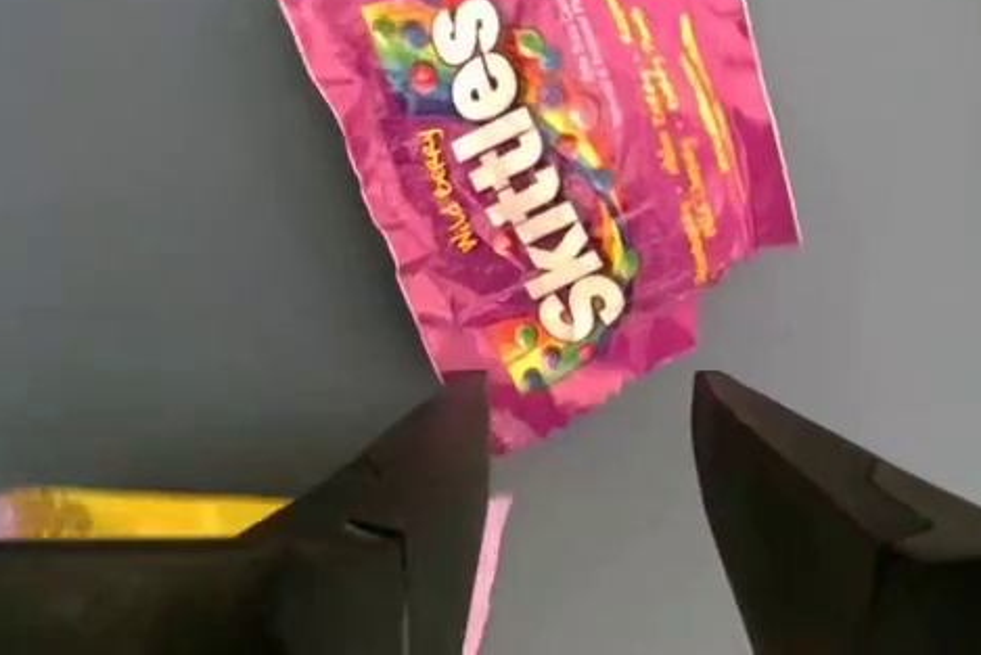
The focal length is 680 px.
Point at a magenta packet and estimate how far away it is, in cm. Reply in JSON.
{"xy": [521, 30], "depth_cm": 10.1}
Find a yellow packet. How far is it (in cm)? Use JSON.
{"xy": [34, 511], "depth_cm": 10.1}
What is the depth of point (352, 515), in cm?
6.1
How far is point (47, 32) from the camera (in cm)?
9.3
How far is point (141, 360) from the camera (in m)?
0.106
